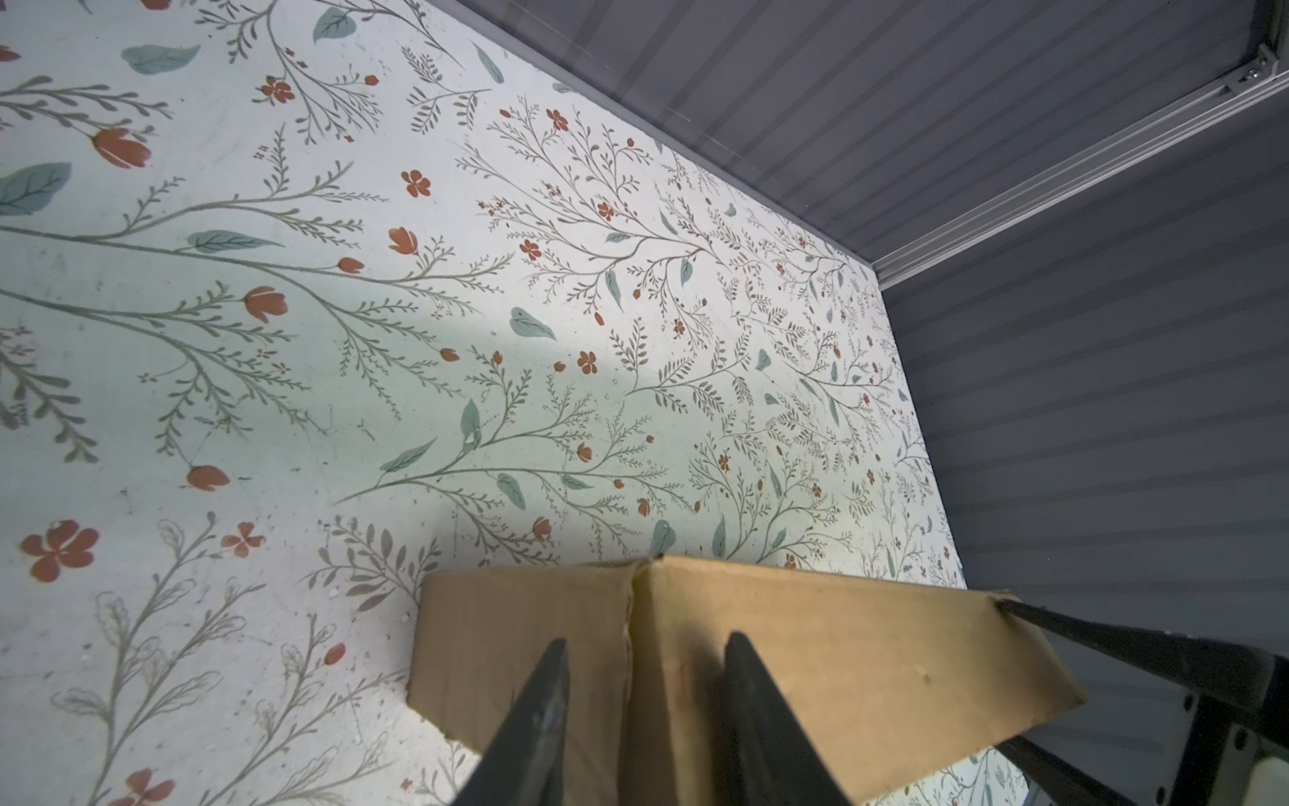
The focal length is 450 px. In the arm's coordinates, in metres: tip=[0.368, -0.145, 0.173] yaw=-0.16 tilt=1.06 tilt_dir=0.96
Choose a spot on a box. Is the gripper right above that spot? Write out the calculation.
Box: pixel (837, 663)
Going straight down, the gripper lands at: (641, 665)
Error right in the image ≈ 0.053 m
Error up in the image ≈ -0.001 m
Image right, in the arm's axes = (cos(yaw), sin(yaw)) = (cos(-0.16), sin(-0.16)) = (0.987, -0.159)
Image up, in the arm's axes = (-sin(yaw), cos(yaw)) = (0.159, 0.987)
Move = error right × image right + error up × image up = 0.053 × (0.987, -0.159) + (-0.001) × (0.159, 0.987) = (0.052, -0.009) m
Goal = tip + move = (0.368, -0.145) + (0.052, -0.009) = (0.420, -0.154) m
Length of the move = √(0.052² + (-0.009)²) = 0.053 m
Lined up (within 0.02 m)? 0.053 ≥ 0.02, so no
